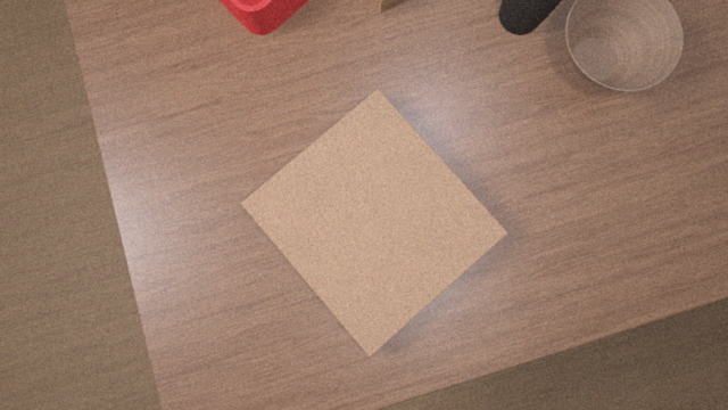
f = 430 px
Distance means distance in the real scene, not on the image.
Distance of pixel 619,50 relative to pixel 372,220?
43.1cm
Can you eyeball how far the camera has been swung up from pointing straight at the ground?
7°
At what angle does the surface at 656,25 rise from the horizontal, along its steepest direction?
61°
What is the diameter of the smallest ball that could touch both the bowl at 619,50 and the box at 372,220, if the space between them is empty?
20.2cm
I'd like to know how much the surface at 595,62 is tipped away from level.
0°
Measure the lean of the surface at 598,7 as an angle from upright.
30°
